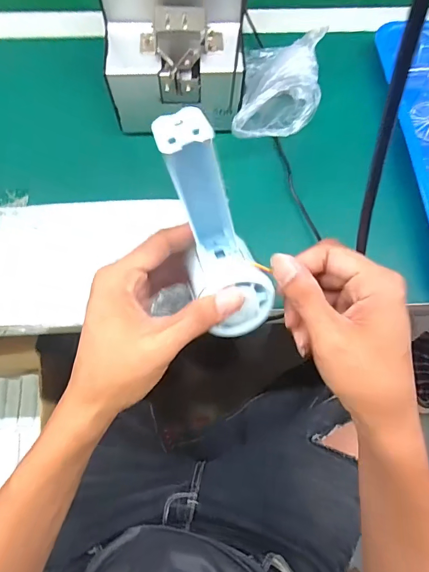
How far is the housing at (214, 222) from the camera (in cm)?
23.4
